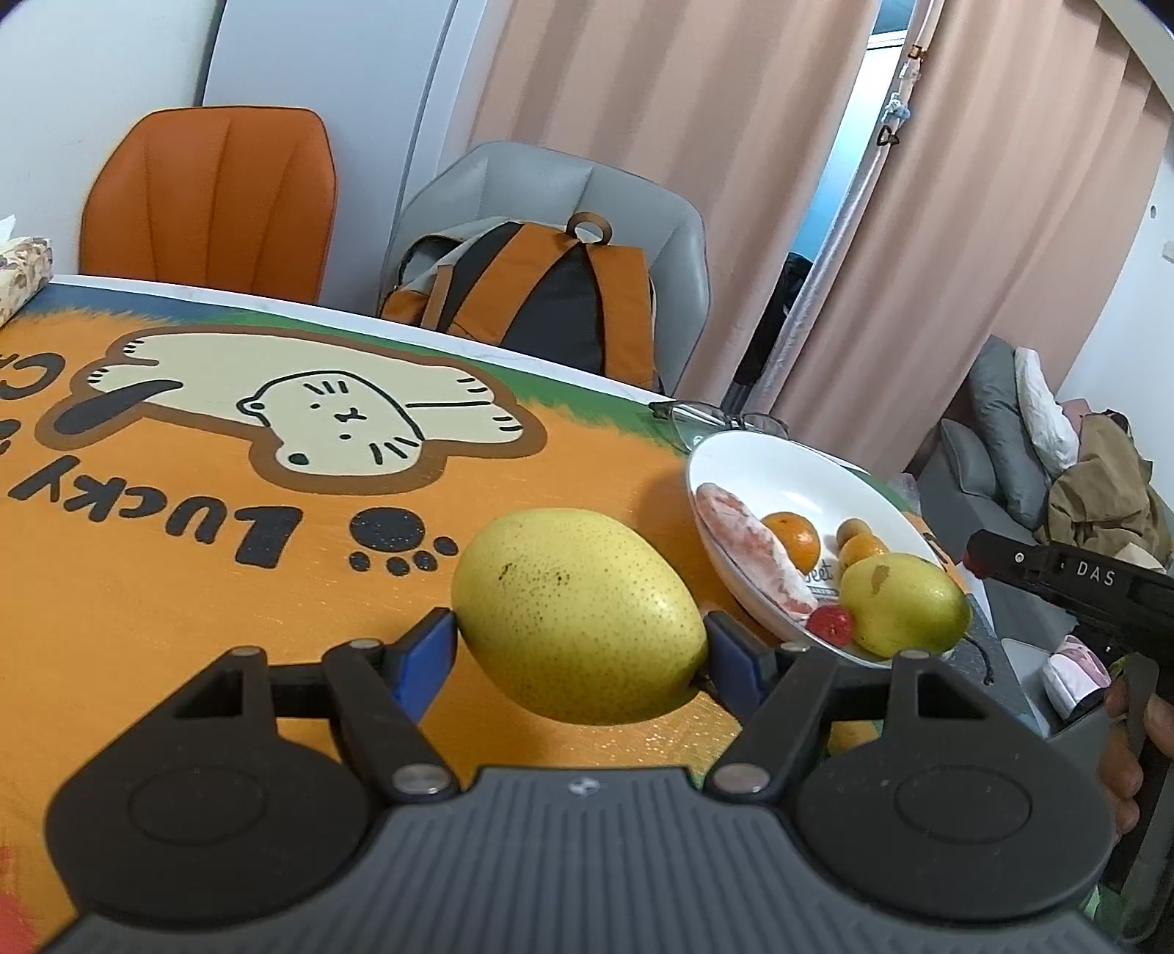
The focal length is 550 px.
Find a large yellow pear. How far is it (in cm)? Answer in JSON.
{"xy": [572, 614], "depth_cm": 12.4}
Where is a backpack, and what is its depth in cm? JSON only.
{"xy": [532, 289], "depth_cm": 65.4}
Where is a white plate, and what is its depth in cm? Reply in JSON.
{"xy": [776, 475], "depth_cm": 37.4}
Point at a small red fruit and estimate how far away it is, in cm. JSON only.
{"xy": [833, 624], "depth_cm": 25.6}
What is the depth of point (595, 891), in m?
0.04
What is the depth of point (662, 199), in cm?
74.0
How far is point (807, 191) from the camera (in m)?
1.27
